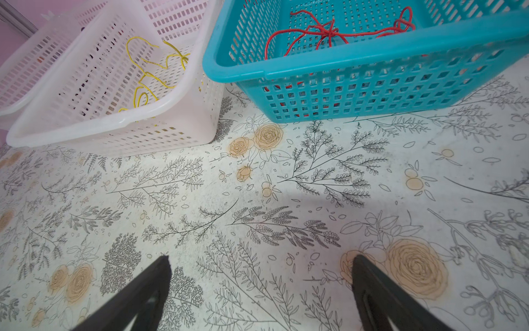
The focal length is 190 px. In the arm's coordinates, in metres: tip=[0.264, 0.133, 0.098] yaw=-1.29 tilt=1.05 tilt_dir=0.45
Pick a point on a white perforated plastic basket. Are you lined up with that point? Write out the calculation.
White perforated plastic basket: at (72, 114)
Going straight down, the gripper lands at: (287, 274)
Offset right in the picture: about -0.296 m
Offset up in the picture: about 0.199 m
Picture right, in the arm's axes = (cos(yaw), sin(yaw)) = (cos(-1.29), sin(-1.29)) = (0.277, -0.961)
Picture up, in the arm's axes = (-sin(yaw), cos(yaw)) = (0.961, 0.277)
Move = offset right * picture right + offset up * picture up = -0.296 * (0.277, -0.961) + 0.199 * (0.961, 0.277) = (0.109, 0.340) m
New position = tip + move = (0.264, 0.133) + (0.109, 0.340) = (0.373, 0.473) m
Length of the move = sqrt(0.109^2 + 0.340^2) = 0.357 m
Lined up (within 0.02 m)? 0.357 >= 0.02, so no
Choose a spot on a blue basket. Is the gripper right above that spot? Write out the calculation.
Blue basket: at (416, 70)
Going straight down, the gripper lands at: (287, 274)
Offset right in the picture: about 0.118 m
Offset up in the picture: about 0.117 m
Picture right, in the arm's axes = (cos(yaw), sin(yaw)) = (cos(-1.29), sin(-1.29)) = (0.277, -0.961)
Picture up, in the arm's axes = (-sin(yaw), cos(yaw)) = (0.961, 0.277)
Move = offset right * picture right + offset up * picture up = 0.118 * (0.277, -0.961) + 0.117 * (0.961, 0.277) = (0.145, -0.081) m
New position = tip + move = (0.264, 0.133) + (0.145, -0.081) = (0.409, 0.052) m
Length of the move = sqrt(0.145^2 + (-0.081)^2) = 0.166 m
Lined up (within 0.02 m)? 0.166 >= 0.02, so no
